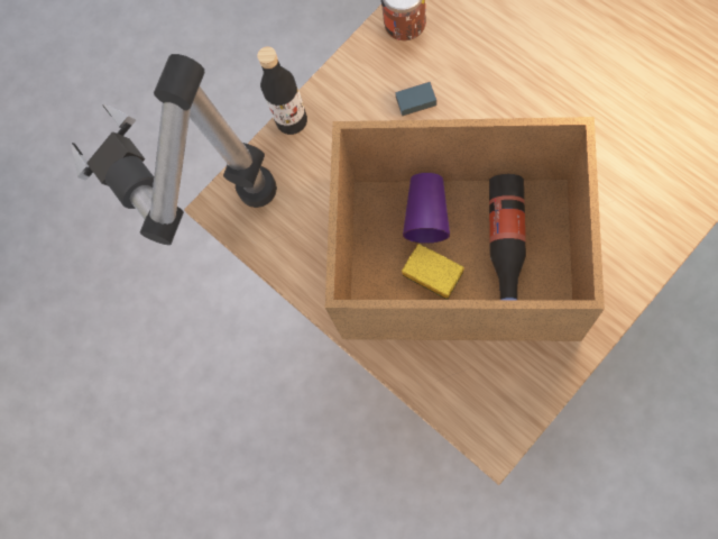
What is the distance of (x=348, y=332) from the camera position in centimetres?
142.1

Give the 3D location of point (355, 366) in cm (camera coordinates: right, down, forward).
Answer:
(-1.1, 26.4, 234.3)

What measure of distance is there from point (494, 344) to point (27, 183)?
1732 mm

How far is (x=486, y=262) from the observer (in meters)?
1.482

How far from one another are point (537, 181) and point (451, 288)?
25.4cm

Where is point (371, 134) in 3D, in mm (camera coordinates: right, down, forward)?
(20, -213, 1358)

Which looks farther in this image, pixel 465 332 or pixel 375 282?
pixel 375 282

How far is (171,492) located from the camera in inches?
90.34

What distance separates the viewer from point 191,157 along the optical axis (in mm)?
2574

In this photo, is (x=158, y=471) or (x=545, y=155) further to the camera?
(x=158, y=471)

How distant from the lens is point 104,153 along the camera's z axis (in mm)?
1461

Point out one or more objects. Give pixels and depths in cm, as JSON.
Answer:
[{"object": "block", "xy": [415, 99], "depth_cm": 156.2}, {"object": "cup", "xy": [426, 210], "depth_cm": 143.9}, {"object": "bottle", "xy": [282, 93], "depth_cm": 145.3}]

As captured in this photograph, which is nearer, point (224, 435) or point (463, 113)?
point (463, 113)

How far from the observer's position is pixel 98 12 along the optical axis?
2.754 m

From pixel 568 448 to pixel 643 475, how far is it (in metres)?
0.195

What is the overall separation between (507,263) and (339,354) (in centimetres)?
101.0

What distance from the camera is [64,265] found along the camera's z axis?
2.514 metres

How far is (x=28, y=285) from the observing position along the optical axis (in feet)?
8.224
